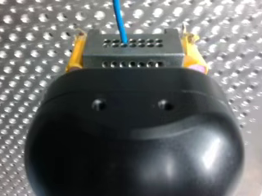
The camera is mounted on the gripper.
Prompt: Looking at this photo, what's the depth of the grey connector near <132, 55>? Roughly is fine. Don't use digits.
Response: twelve centimetres

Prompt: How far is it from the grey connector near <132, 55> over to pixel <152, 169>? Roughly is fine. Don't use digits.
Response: six centimetres

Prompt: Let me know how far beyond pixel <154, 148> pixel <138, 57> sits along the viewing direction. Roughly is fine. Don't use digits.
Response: five centimetres

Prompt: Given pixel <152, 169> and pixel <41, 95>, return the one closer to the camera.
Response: pixel <152, 169>

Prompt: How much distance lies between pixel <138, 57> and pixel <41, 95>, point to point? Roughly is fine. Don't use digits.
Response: twenty-one centimetres

